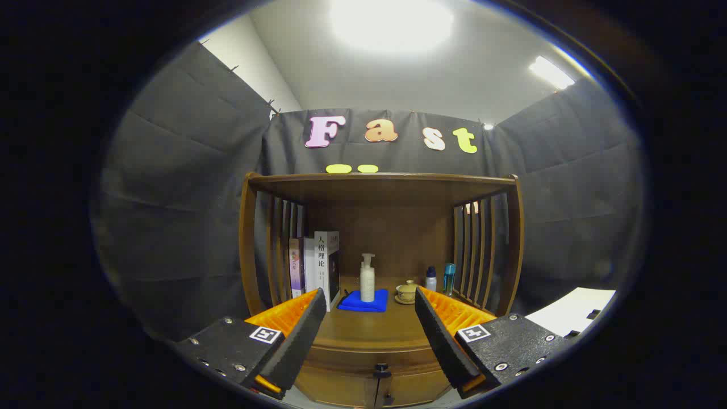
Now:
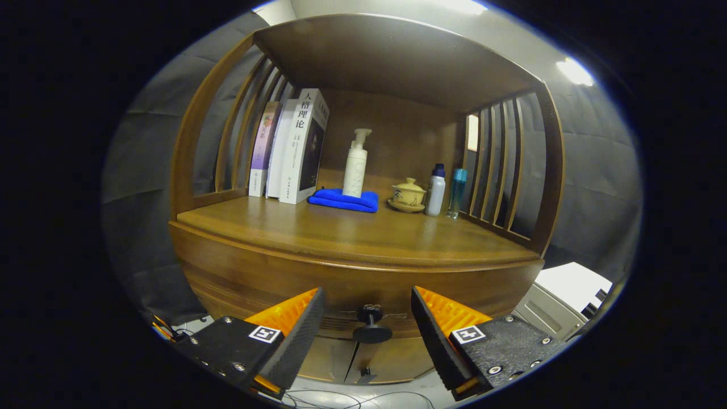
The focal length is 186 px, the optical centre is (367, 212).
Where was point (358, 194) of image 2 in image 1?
[371, 299]
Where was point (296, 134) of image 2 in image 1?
[320, 270]
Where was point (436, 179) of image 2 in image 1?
[429, 280]
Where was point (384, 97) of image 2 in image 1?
[380, 207]
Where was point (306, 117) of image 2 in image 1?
[324, 258]
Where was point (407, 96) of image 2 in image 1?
[399, 203]
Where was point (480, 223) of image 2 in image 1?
[466, 303]
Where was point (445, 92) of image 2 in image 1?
[429, 200]
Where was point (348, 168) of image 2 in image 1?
[362, 283]
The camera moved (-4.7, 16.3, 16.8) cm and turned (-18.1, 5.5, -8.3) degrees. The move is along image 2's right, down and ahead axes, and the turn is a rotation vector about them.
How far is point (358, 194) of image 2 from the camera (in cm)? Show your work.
Same point in image 1: (371, 299)
Lens distortion: too large to triangulate
Estimated depth ≈ 40.1 cm
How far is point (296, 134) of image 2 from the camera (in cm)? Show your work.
Same point in image 1: (320, 270)
Lens distortion: too large to triangulate
Estimated depth ≈ 29.2 cm
